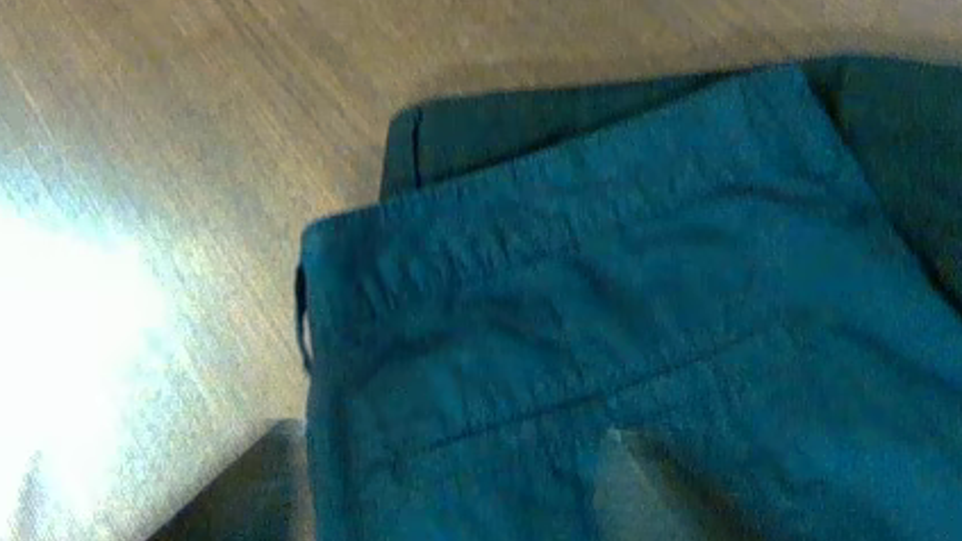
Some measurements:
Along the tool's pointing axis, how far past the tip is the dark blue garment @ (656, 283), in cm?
15.8 centimeters
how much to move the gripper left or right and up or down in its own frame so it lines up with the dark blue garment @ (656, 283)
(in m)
0.072 meters right and 0.071 meters down
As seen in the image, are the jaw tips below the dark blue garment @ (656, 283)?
yes
